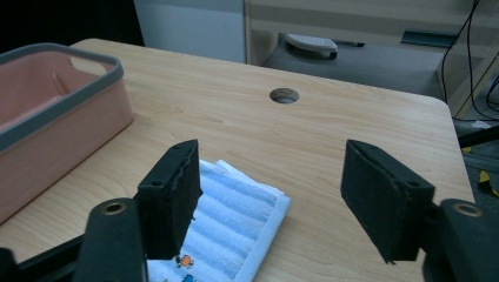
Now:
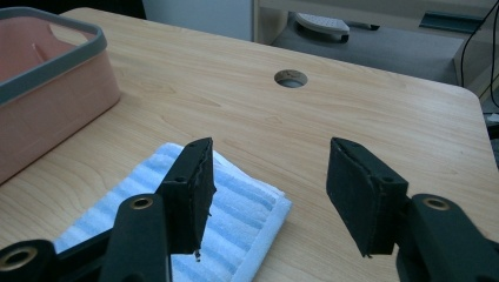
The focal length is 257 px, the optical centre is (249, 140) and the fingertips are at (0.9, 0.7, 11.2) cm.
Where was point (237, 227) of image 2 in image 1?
[245, 222]
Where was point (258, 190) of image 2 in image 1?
[261, 191]
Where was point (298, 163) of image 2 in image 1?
[294, 168]
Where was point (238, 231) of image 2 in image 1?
[247, 225]
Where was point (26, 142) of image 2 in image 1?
[57, 160]
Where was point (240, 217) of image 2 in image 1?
[248, 214]
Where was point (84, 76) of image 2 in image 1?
[105, 101]
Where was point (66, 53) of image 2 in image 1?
[91, 82]
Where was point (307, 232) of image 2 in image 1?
[305, 224]
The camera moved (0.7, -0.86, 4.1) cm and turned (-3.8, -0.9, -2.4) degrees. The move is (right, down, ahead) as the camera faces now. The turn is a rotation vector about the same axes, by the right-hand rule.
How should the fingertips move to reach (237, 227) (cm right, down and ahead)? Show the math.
Same point in image 1: (245, 222)
Lens distortion: small
Corrected for the turn = (245, 222) rotated by (3.8, 0.9, 2.4) degrees = (246, 203)
Shift in y = 203 - 227 = -24 px
Pixels from centre = 203 - 140 = 63 px
Depth = (focal length * move down - pixels from centre * move ahead) / shift = (257 * (-0.86) - 63 * 4.1) / (-24) = (-221.02 - 258.3) / (-24) = -479.32 / (-24) = 20.0 cm
Right of the camera = (x - centre x) * depth / focal length = (237 - 249) * 20.0 / 257 = -0.9 cm
Down from the camera = (y - centre y) * depth / focal length = (227 - 140) * 20.0 / 257 = 6.8 cm
Offset = (right, down, depth) - fingertips = (-0.9, 6.8, 20.0) - (0.9, 0.7, 11.2) = (-1.8, 6.1, 8.8) cm
Between the fingers? no
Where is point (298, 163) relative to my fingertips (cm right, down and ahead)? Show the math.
Same point in image 1: (294, 168)
Lens distortion: small
Corrected for the turn = (294, 168) rotated by (3.8, 0.9, 2.4) degrees = (297, 153)
Shift in y = 153 - 163 = -10 px
Pixels from centre = 153 - 140 = 13 px
Depth = (focal length * move down - pixels from centre * move ahead) / shift = (257 * (-0.86) - 13 * 4.1) / (-10) = (-221.02 - 53.3) / (-10) = -274.32 / (-10) = 27.4 cm
Right of the camera = (x - centre x) * depth / focal length = (298 - 249) * 27.4 / 257 = 5.2 cm
Down from the camera = (y - centre y) * depth / focal length = (163 - 140) * 27.4 / 257 = 2.5 cm
Offset = (right, down, depth) - fingertips = (5.2, 2.5, 27.4) - (0.9, 0.7, 11.2) = (4.3, 1.8, 16.2) cm
Between the fingers? no
